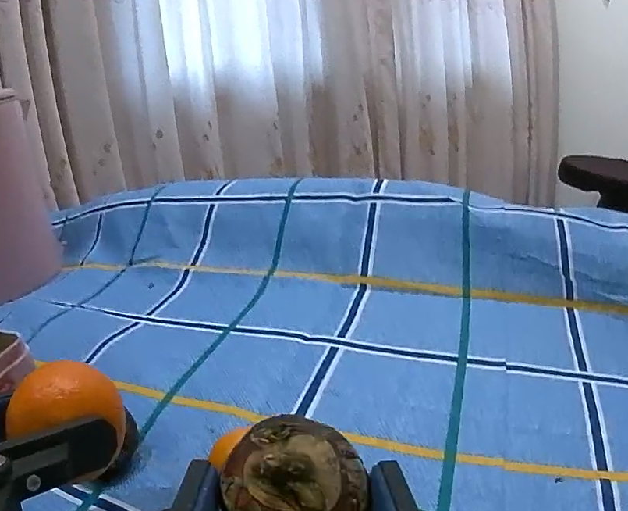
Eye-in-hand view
Depth reading at the spot at pixel <122, 168> in m? Leave out the unit.
1.070

From the camera's point of view, which is nearer: the spot at pixel <193, 143> or the spot at pixel <351, 320>?
spot at pixel <351, 320>

Depth reading at the spot at pixel <509, 394> in m? Leave out the unit.
0.233

How big is the depth gap between the spot at pixel <1, 187> and the spot at pixel <358, 507> in m? Leave out the unit.
0.300

Tell me if the spot at pixel <70, 412> is beyond 0.22 metres from the camera. (Y/N)
N.

In three-dimensional space, how far apart are the spot at pixel <1, 187> and the spot at pixel <70, 412> in m? Leave out the unit.
0.369

